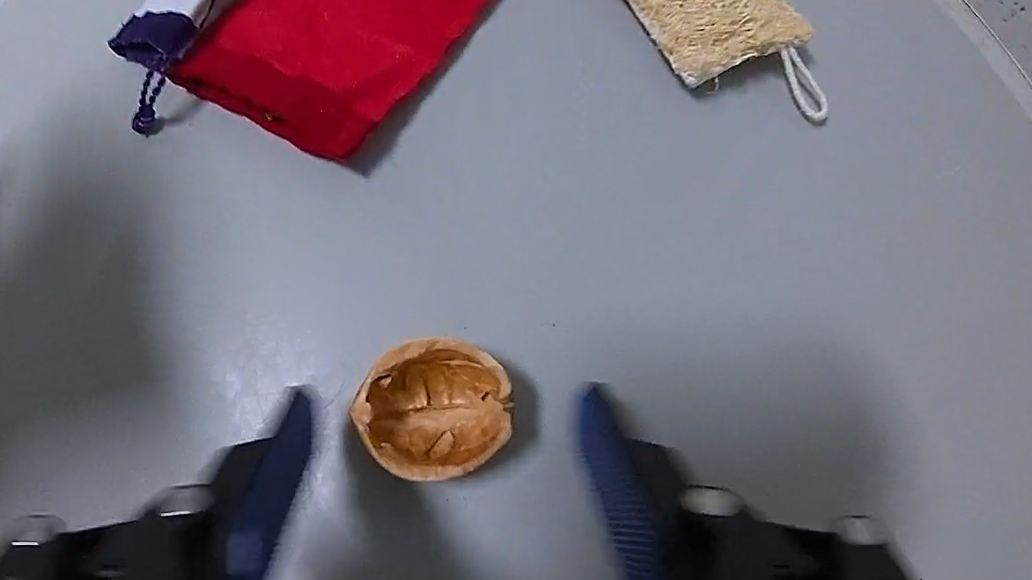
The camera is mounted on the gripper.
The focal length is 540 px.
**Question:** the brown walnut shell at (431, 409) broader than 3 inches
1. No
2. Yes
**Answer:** 1. No

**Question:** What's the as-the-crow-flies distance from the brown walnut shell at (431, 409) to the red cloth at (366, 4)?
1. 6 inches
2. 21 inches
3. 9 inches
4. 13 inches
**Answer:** 1. 6 inches

